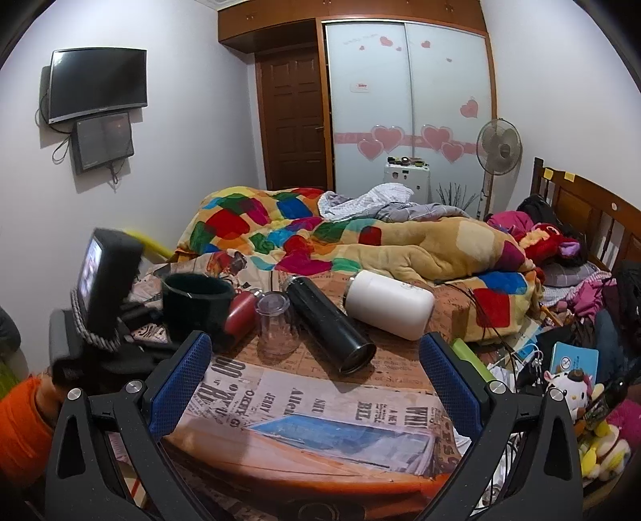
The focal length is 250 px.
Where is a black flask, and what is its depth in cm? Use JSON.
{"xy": [327, 323], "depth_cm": 34.7}
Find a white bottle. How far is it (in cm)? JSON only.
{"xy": [389, 305], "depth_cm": 35.1}
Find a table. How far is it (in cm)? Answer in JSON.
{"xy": [321, 405], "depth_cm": 29.5}
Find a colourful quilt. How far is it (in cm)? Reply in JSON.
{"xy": [321, 237], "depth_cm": 90.0}
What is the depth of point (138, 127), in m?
1.106
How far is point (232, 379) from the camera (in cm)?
33.8
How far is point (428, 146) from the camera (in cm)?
177.8
